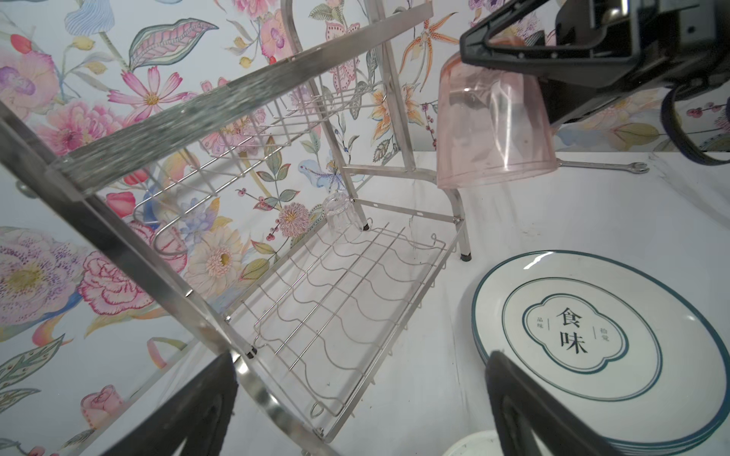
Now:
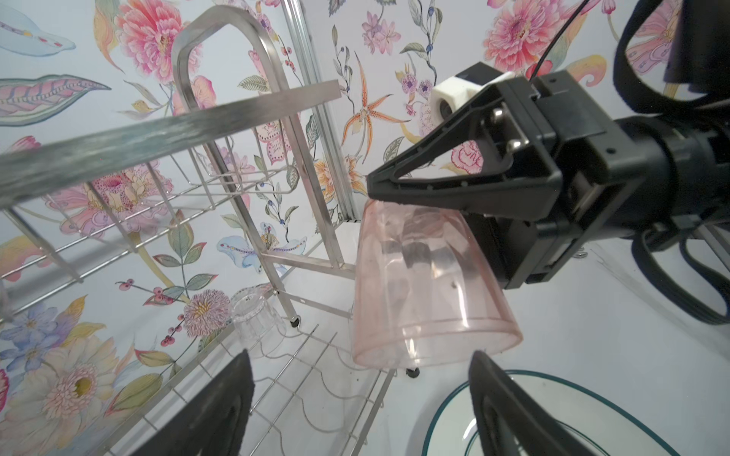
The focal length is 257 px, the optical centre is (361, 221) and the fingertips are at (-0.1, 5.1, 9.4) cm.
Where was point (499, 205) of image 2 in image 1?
[573, 75]
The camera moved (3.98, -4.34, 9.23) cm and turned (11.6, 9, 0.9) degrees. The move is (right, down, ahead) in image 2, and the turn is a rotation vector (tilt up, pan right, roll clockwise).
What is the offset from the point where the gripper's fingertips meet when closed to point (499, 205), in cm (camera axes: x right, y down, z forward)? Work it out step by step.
Same point in image 1: (573, 75)
Lens distortion: small, but non-square pixels can throw off triangulation
Depth by eye ≈ 11.0 cm
Right of the camera = (x − centre x) × depth ÷ focal length = (499 − 361) × 11.0 ÷ 257 = 5.9 cm
Down from the camera = (y − centre y) × depth ÷ focal length = (205 − 221) × 11.0 ÷ 257 = -0.7 cm
From the fingertips = (right, down, depth) − fingertips = (5.9, -0.7, 11.0) − (-0.1, 5.1, 9.4) = (6.0, -5.8, 1.6) cm
Between the fingers? no
